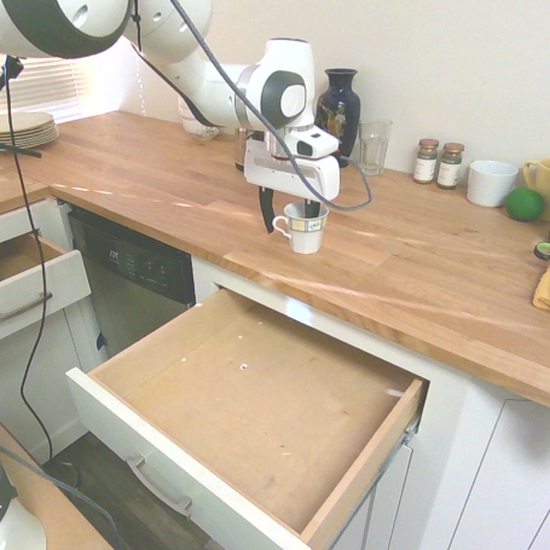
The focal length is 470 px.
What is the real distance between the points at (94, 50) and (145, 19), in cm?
13.3
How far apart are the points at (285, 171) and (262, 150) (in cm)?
6.1
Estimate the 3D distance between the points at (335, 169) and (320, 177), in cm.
2.9
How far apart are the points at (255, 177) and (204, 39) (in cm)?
37.7
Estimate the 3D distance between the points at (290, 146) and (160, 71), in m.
0.245
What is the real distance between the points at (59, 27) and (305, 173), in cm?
52.9
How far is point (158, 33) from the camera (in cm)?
49.6
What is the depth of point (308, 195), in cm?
83.4
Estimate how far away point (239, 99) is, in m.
0.698
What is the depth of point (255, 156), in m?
0.883
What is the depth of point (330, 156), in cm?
80.0
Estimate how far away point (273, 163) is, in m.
0.862
